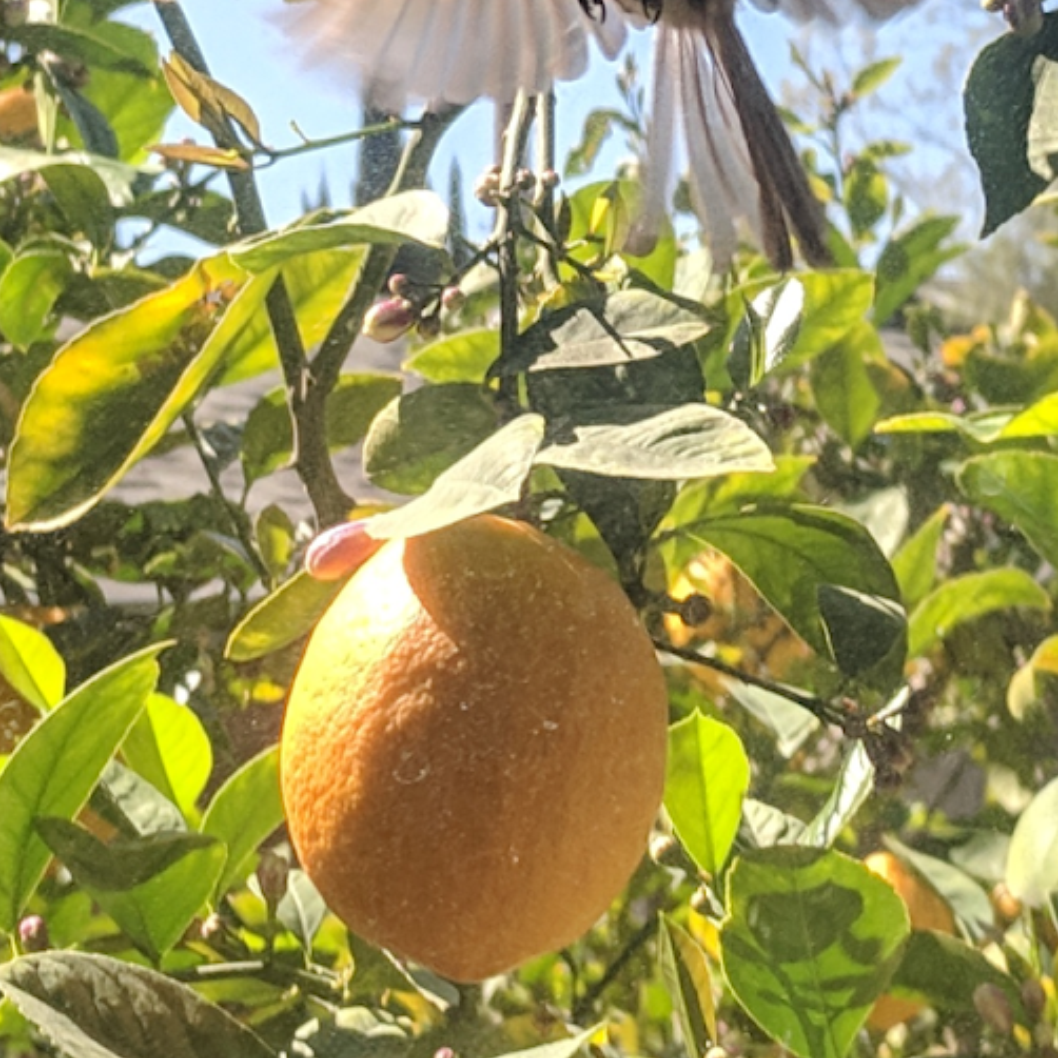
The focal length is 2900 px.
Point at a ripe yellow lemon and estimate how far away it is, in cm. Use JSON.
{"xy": [475, 747], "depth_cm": 49.8}
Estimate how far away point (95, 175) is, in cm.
59.0
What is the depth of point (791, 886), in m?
0.53
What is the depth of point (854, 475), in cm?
58.1
